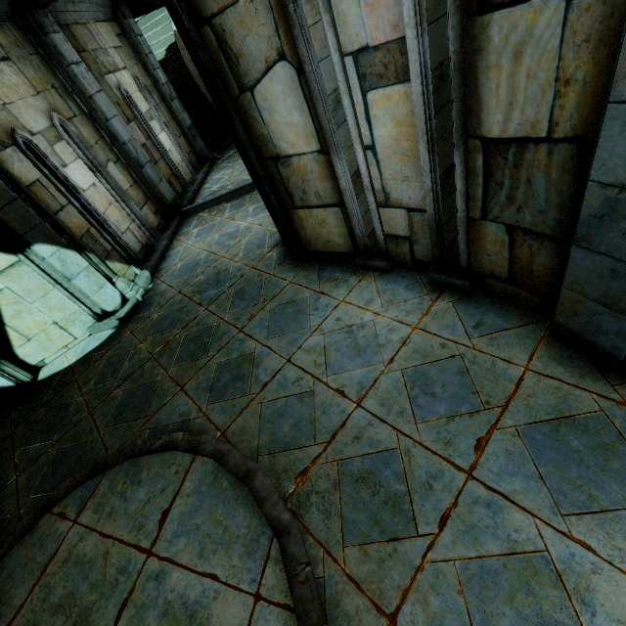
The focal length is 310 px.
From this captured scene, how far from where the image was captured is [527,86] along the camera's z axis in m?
1.73

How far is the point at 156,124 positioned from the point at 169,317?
6.24 metres

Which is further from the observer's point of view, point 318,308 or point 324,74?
point 318,308

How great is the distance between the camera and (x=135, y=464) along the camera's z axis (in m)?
3.08

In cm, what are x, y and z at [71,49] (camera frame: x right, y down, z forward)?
(-434, -474, 563)

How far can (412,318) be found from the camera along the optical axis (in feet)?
10.2

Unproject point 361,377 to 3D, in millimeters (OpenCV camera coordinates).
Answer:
(441, 584, 2852)

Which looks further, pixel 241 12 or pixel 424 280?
pixel 424 280

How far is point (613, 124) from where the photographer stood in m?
1.42

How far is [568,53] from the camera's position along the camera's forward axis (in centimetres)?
151

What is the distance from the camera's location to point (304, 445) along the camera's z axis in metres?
2.60

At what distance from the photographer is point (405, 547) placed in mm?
1927

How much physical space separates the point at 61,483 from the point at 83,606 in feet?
4.41

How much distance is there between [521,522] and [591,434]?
0.73 metres

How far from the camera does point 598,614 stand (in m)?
1.50

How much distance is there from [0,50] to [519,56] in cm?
677

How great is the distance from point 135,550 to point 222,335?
221 centimetres

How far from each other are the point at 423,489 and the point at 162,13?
16781 millimetres

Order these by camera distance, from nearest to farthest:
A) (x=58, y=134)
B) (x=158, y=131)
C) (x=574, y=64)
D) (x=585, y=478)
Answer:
(x=574, y=64) → (x=585, y=478) → (x=58, y=134) → (x=158, y=131)

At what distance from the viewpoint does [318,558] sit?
204 cm

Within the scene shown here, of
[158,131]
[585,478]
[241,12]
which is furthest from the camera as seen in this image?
[158,131]

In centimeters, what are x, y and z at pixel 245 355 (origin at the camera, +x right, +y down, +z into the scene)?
(-78, 49, 358)
